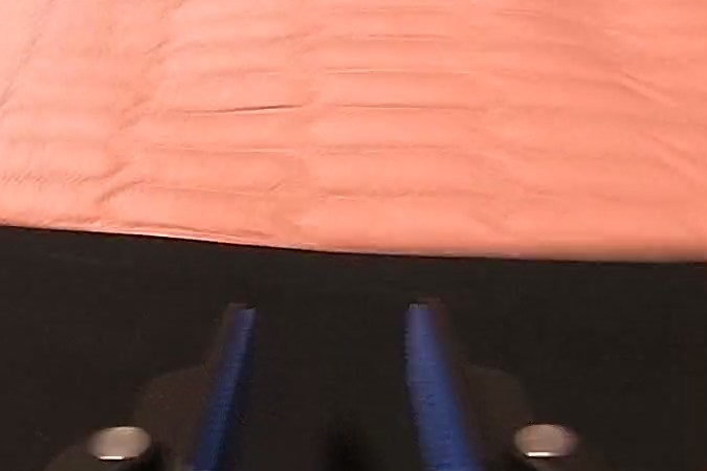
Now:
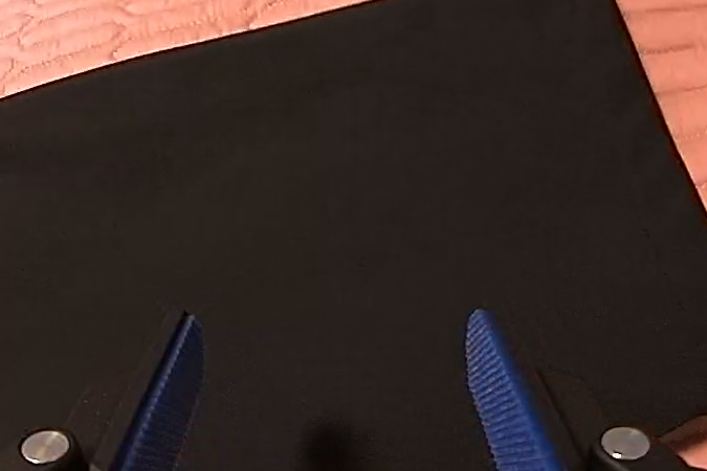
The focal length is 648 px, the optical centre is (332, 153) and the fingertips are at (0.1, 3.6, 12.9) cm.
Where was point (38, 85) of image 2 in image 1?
[3, 218]
